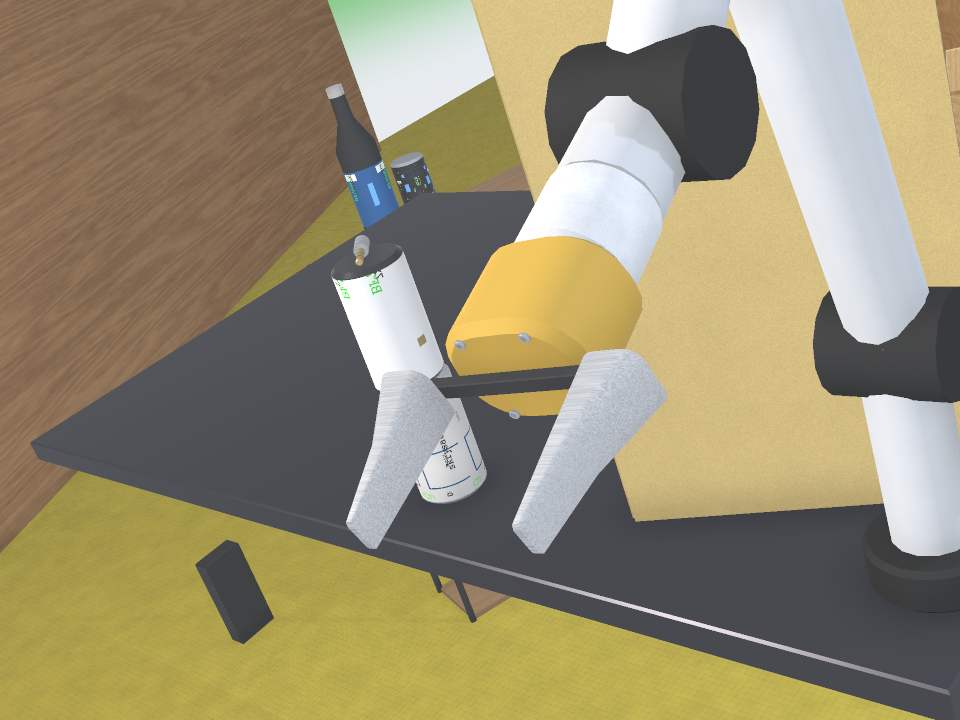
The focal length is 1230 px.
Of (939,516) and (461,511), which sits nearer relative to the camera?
(939,516)

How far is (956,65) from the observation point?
108.0cm

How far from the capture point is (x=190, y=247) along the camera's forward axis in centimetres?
460.0

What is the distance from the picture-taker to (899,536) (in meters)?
0.828

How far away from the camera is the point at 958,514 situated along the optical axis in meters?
0.808

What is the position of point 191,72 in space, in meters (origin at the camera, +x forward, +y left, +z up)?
(4.785, 1.121, 1.117)

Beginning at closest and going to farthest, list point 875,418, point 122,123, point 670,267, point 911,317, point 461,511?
point 911,317 → point 875,418 → point 670,267 → point 461,511 → point 122,123

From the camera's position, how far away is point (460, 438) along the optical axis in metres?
1.125

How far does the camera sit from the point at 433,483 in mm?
1135

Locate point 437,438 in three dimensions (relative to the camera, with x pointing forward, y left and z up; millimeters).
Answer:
(530, 18, -34)

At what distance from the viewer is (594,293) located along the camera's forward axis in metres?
0.499

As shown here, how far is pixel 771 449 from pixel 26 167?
339.3 centimetres

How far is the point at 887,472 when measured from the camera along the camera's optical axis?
0.806 meters

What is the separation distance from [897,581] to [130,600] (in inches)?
99.53

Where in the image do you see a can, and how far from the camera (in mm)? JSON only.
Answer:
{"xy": [387, 313], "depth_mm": 1058}

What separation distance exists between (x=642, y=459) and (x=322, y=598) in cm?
190.2

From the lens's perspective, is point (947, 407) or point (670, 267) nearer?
point (947, 407)

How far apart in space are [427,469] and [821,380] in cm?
44.1
